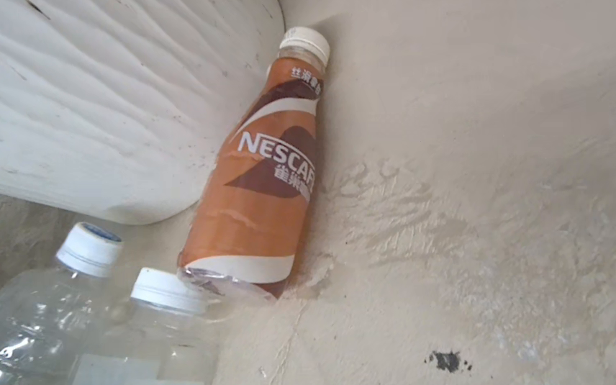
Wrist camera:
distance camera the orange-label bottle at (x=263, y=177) 10.4 in.
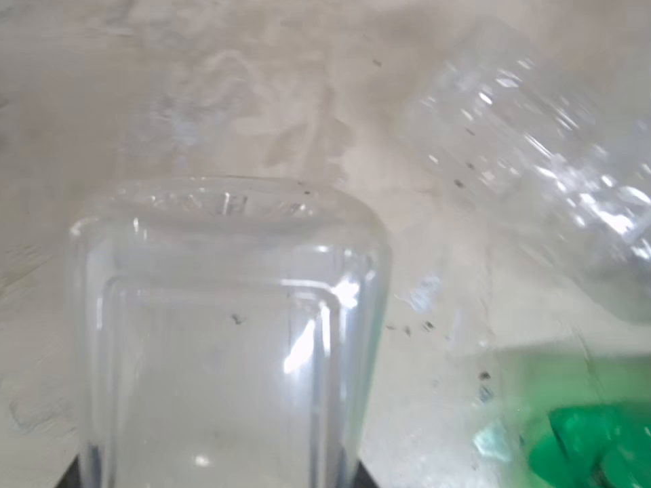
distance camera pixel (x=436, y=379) 9.6 in.
